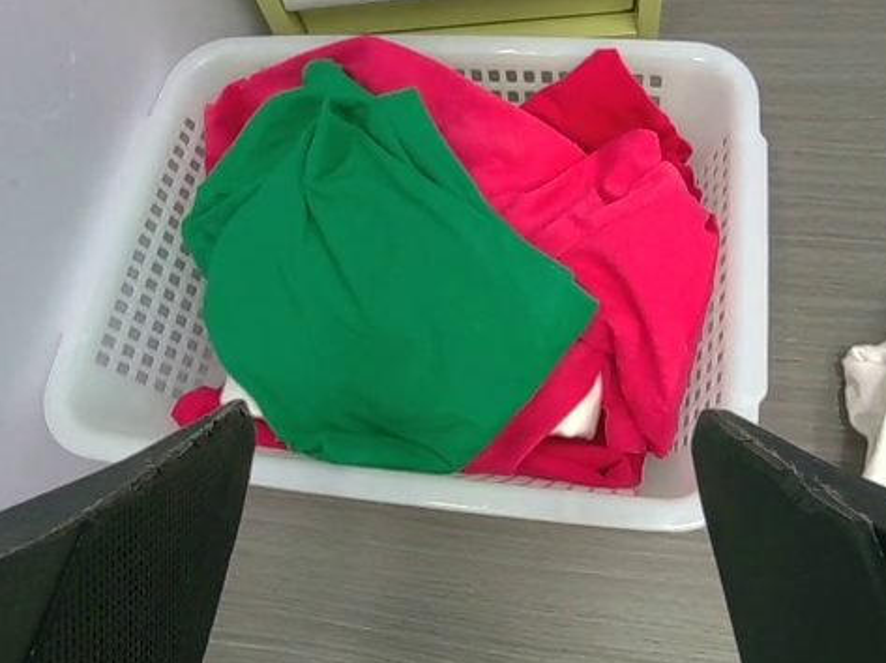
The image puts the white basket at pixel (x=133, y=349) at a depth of 0.411 m.
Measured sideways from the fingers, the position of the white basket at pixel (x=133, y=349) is 0.198 m to the left.
